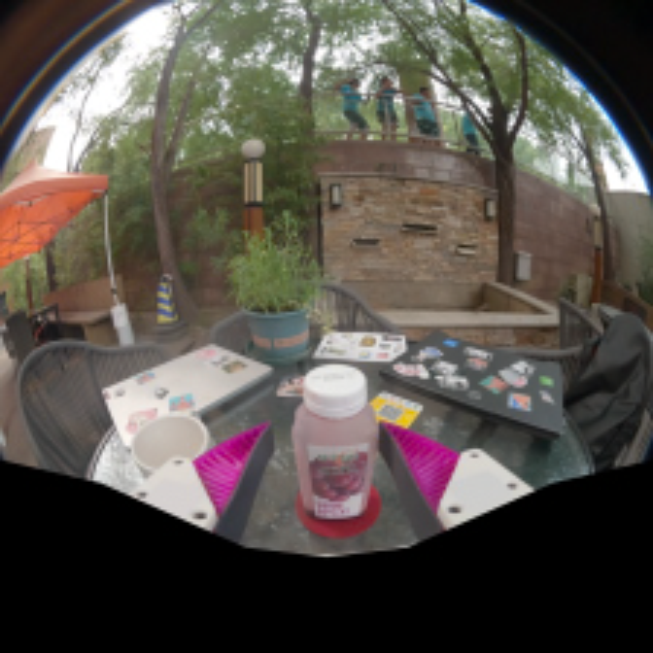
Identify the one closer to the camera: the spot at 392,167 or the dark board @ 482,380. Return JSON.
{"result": "dark board @ 482,380"}

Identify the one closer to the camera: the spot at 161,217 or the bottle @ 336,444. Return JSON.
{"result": "bottle @ 336,444"}

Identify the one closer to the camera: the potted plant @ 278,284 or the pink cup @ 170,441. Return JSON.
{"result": "pink cup"}

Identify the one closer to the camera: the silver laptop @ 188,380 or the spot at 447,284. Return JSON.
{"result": "silver laptop @ 188,380"}

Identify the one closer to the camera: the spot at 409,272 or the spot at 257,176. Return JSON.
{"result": "spot at 257,176"}

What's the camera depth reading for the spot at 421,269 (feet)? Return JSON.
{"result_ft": 10.8}

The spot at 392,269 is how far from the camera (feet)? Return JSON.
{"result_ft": 10.8}

